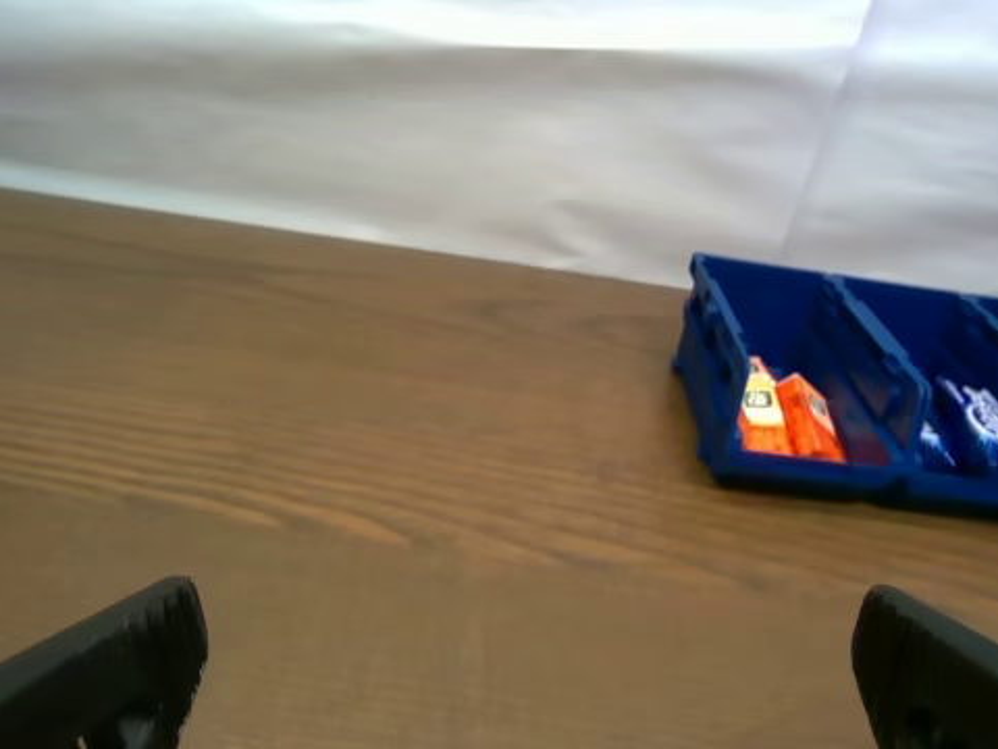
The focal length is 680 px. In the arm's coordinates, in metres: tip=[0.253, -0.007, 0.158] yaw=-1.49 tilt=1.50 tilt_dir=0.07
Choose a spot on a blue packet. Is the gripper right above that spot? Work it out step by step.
Blue packet: at (994, 454)
Going straight down, the gripper lands: below the picture
Error right in the picture: about 0.267 m
Error up in the picture: about 0.246 m
Picture right, in the arm's axes = (cos(yaw), sin(yaw)) = (cos(-1.49), sin(-1.49)) = (0.081, -0.997)
Picture up, in the arm's axes = (-sin(yaw), cos(yaw)) = (0.997, 0.081)
Move = error right * picture right + error up * picture up = 0.267 * (0.081, -0.997) + 0.246 * (0.997, 0.081) = (0.267, -0.246) m
New position = tip + move = (0.253, -0.007) + (0.267, -0.246) = (0.520, -0.253) m
Length of the move = sqrt(0.267^2 + (-0.246)^2) = 0.363 m
Lined up (within 0.02 m)? 0.363 >= 0.02, so no
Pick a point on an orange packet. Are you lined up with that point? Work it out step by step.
Orange packet: at (813, 437)
Going straight down, the gripper lands: below the picture
Error right in the picture: about 0.175 m
Error up in the picture: about 0.260 m
Picture right, in the arm's axes = (cos(yaw), sin(yaw)) = (cos(-1.49), sin(-1.49)) = (0.081, -0.997)
Picture up, in the arm's axes = (-sin(yaw), cos(yaw)) = (0.997, 0.081)
Move = error right * picture right + error up * picture up = 0.175 * (0.081, -0.997) + 0.260 * (0.997, 0.081) = (0.273, -0.153) m
New position = tip + move = (0.253, -0.007) + (0.273, -0.153) = (0.526, -0.160) m
Length of the move = sqrt(0.273^2 + (-0.153)^2) = 0.313 m
Lined up (within 0.02 m)? 0.313 >= 0.02, so no
